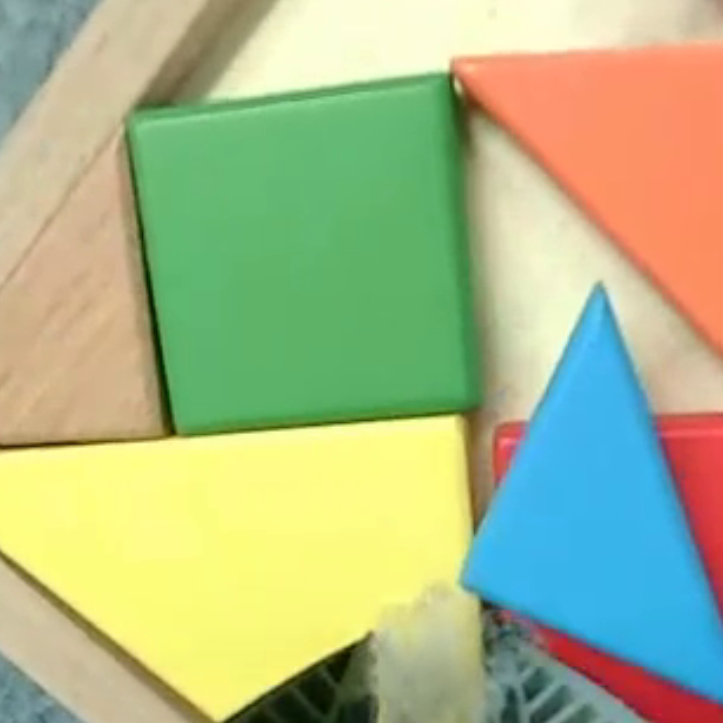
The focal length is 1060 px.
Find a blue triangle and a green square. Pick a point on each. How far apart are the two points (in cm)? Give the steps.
Blue triangle: at (606, 505), depth: about 11.1 cm
Green square: at (302, 260), depth: about 11.6 cm
Difference in the image plane: about 4.2 cm
Depth difference = 11.6 - 11.1 = 0.5 cm
Straight-line distance = sqrt(difference in the image plane^2 + depth difference^2) = sqrt(4.2^2 + 0.5^2) = 4.2 cm
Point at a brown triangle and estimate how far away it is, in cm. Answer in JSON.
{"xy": [52, 340], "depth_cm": 12.3}
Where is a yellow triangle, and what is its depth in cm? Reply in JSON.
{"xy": [208, 542], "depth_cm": 12.7}
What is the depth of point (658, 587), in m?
0.11
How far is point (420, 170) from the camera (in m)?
0.11
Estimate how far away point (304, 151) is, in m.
0.11
